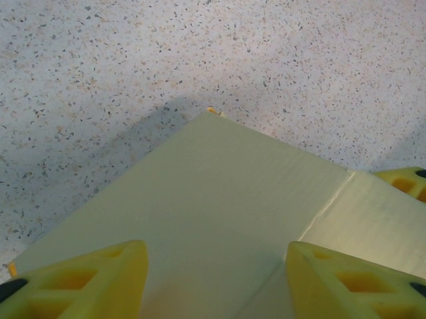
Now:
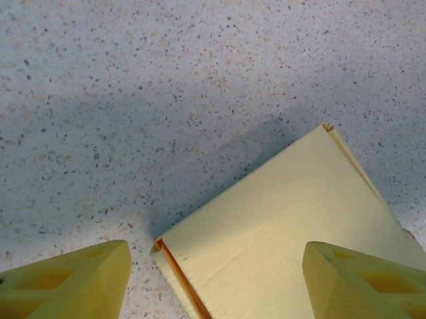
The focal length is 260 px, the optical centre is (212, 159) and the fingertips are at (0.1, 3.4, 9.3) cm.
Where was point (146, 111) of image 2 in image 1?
[3, 136]
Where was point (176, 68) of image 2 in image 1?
[32, 78]
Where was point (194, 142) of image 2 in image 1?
[68, 157]
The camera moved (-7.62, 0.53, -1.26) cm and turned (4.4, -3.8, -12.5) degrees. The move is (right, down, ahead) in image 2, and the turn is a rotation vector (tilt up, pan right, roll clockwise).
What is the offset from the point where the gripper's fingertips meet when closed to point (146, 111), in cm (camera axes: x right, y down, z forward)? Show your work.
Same point in image 1: (3, 136)
Lens distortion: small
Corrected for the turn = (3, 136) rotated by (-4.4, 3.8, 12.5) degrees = (39, 116)
Shift in x = 39 − 146 = -107 px
Pixels from centre = 39 − 212 = -173 px
Depth = (focal length × move right − pixels from centre × move ahead) ÷ shift = (260 × (-7.62) − (-173) × (-1.26)) ÷ (-107) = (-1981.2 − 217.98) ÷ (-107) = -2199.18 ÷ (-107) = 20.6 cm
Right of the camera = (x − centre x) × depth ÷ focal length = (146 − 212) × 20.6 ÷ 260 = -5.2 cm
Down from the camera = (y − centre y) × depth ÷ focal length = (111 − 159) × 20.6 ÷ 260 = -3.8 cm
From the fingertips = (right, down, depth) − fingertips = (-5.2, -3.8, 20.6) − (0.1, 3.4, 9.3) = (-5.3, -7.2, 11.3) cm
If I closed now, would that point be between the fingertips? no
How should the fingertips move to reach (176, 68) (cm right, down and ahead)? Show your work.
Same point in image 1: (32, 78)
Lens distortion: small
Corrected for the turn = (32, 78) rotated by (-4.4, 3.8, 12.5) degrees = (78, 69)
Shift in x = 78 − 176 = -98 px
Pixels from centre = 78 − 212 = -134 px
Depth = (focal length × move right − pixels from centre × move ahead) ÷ shift = (260 × (-7.62) − (-134) × (-1.26)) ÷ (-98) = (-1981.2 − 168.84) ÷ (-98) = -2150.04 ÷ (-98) = 21.9 cm
Right of the camera = (x − centre x) × depth ÷ focal length = (176 − 212) × 21.9 ÷ 260 = -3.0 cm
Down from the camera = (y − centre y) × depth ÷ focal length = (68 − 159) × 21.9 ÷ 260 = -7.7 cm
From the fingertips = (right, down, depth) − fingertips = (-3.0, -7.7, 21.9) − (0.1, 3.4, 9.3) = (-3.1, -11.1, 12.6) cm
If I closed now, would that point be between the fingertips? no
